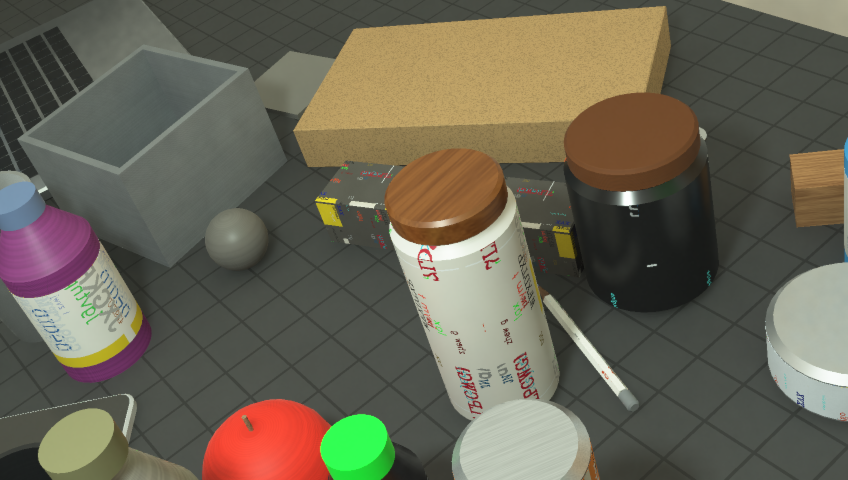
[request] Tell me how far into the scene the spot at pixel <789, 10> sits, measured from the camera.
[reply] 1019mm.
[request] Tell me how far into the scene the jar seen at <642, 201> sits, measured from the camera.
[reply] 556mm.
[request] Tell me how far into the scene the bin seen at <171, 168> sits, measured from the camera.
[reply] 743mm.
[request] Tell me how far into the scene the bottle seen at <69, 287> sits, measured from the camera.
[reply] 645mm.
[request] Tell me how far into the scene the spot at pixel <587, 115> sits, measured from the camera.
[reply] 591mm.
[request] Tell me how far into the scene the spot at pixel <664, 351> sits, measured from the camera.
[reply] 592mm.
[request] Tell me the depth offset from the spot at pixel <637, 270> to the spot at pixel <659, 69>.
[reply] 177mm.
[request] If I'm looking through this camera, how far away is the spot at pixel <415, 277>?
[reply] 517mm.
